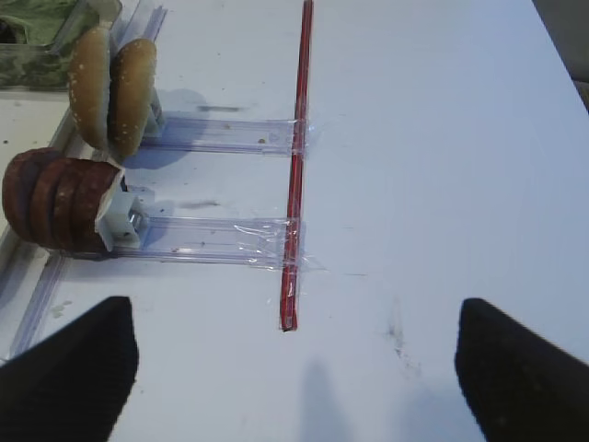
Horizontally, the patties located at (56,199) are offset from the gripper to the left.
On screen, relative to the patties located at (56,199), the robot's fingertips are lower.
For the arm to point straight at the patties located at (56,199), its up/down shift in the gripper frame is 25 mm down.
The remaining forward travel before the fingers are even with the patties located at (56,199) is 167 mm.
